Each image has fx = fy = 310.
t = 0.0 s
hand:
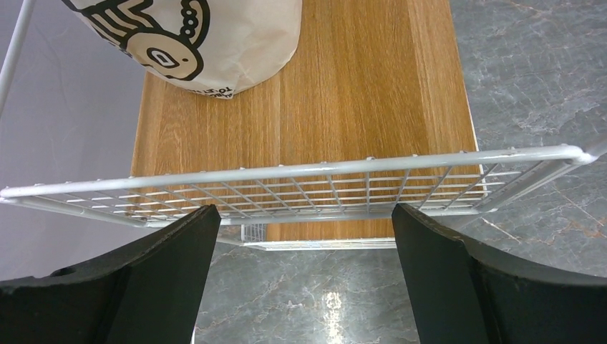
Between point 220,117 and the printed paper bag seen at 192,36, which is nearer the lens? the printed paper bag seen at 192,36
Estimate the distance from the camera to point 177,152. ~0.181 m
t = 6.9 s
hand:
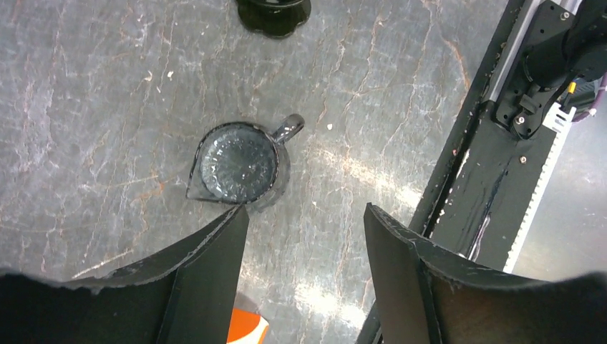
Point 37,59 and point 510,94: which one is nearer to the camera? point 37,59
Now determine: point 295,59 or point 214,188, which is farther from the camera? point 295,59
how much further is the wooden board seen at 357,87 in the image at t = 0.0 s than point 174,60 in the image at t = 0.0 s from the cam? ~0.024 m
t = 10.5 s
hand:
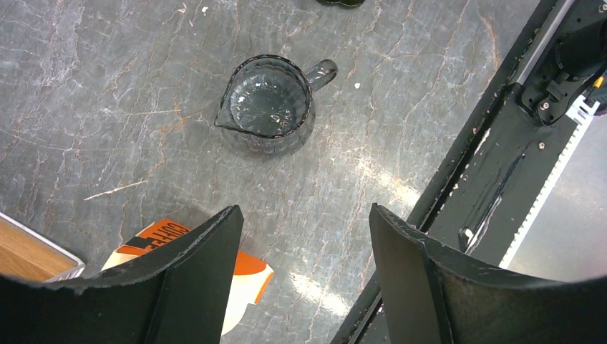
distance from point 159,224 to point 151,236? ~0.045 m
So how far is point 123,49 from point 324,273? ~0.353 m
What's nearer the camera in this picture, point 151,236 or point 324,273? point 151,236
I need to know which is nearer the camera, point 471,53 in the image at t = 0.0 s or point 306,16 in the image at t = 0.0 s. point 306,16 in the image at t = 0.0 s
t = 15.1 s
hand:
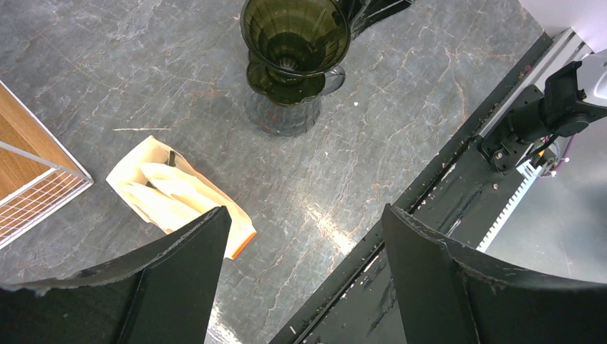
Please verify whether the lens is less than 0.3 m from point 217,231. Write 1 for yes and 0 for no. 1
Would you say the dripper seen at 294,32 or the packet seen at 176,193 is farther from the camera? the dripper
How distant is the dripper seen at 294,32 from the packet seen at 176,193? ~0.220 m
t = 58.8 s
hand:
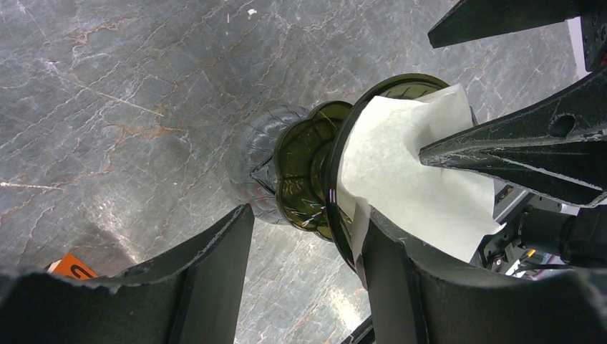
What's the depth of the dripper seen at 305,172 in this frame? ~0.200 m
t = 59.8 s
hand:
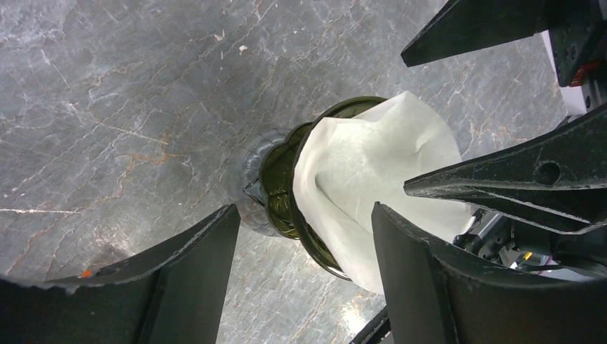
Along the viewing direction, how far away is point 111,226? ~0.269 m
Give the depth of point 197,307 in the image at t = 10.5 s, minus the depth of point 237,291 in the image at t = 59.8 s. -0.227 m
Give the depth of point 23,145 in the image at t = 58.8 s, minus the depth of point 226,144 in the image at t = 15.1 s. -0.209 m
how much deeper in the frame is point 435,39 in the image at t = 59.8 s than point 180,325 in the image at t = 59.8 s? ~0.099 m
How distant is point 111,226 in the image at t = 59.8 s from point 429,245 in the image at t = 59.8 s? ~0.275 m
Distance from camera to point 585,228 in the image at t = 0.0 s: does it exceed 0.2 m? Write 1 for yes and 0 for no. 1
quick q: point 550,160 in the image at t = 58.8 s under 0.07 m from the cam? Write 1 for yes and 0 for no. 0
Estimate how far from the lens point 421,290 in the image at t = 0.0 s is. ~0.114 m
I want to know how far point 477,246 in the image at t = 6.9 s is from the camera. ~0.409 m
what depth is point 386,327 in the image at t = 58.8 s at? ~0.100 m
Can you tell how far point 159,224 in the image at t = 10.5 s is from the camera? ~0.319 m
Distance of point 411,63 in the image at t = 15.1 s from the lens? ~0.536 m
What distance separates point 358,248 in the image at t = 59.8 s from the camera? ~0.148 m
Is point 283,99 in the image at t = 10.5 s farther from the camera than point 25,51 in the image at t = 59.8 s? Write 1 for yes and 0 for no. 1
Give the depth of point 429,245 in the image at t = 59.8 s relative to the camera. ~0.093 m
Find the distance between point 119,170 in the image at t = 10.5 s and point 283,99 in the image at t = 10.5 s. ~0.204 m
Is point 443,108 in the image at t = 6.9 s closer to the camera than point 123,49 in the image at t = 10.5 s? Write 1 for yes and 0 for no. 0
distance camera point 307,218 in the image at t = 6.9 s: ~0.384 m
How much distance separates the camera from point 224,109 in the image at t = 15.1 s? ~0.436 m
